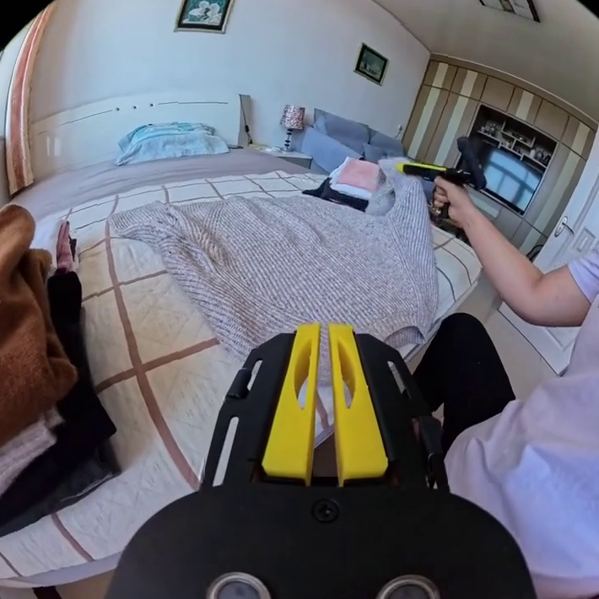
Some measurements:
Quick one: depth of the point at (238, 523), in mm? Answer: 38 mm
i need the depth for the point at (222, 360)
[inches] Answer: 11.9 in
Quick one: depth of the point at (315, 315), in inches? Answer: 15.3 in
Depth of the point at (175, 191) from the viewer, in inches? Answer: 32.3 in
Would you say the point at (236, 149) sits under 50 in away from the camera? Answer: Nope
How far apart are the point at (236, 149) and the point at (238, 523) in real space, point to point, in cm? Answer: 236.2 cm
